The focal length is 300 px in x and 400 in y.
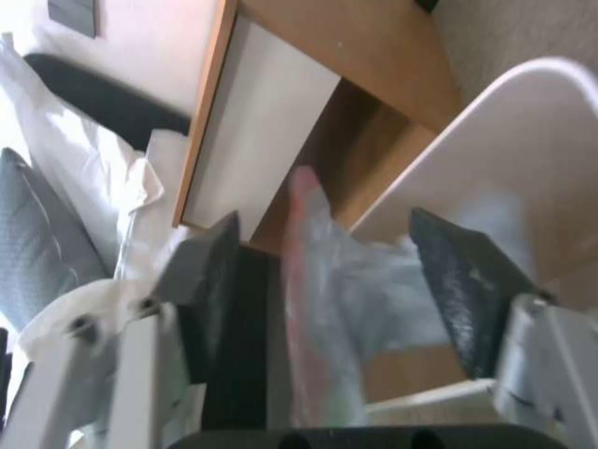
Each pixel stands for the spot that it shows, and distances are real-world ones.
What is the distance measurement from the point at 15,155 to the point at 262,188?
1.884 feet

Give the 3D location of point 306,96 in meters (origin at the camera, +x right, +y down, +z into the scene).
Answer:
(0.009, -0.138, 0.439)

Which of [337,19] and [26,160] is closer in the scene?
[337,19]

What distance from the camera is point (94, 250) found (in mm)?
750

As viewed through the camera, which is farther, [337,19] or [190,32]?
[190,32]

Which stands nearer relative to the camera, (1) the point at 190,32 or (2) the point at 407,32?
(2) the point at 407,32

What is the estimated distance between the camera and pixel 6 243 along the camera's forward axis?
642 millimetres

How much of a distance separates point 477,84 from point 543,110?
413 mm

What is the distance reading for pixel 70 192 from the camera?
721 mm

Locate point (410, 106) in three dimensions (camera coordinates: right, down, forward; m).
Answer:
(0.169, -0.134, 0.464)

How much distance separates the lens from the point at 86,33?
0.690m

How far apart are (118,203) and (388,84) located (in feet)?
2.138

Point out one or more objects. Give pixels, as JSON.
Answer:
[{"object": "bag", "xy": [317, 299]}]

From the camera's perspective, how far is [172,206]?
0.723 meters

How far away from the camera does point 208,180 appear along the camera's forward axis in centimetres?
54.6

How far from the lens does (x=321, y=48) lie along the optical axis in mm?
402

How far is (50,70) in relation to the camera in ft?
2.397

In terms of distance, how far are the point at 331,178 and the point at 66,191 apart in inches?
25.78
